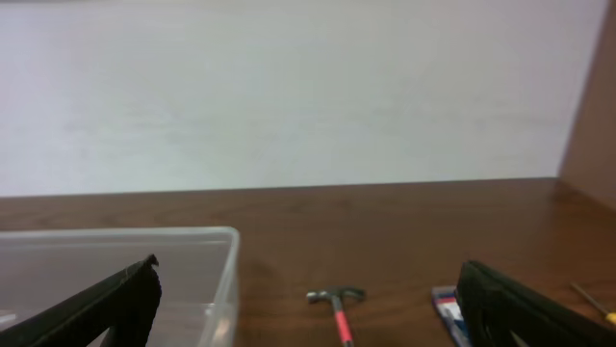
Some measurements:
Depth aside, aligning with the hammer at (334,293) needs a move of one inch to the right and eight inches down.
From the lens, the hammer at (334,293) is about fourteen inches away.
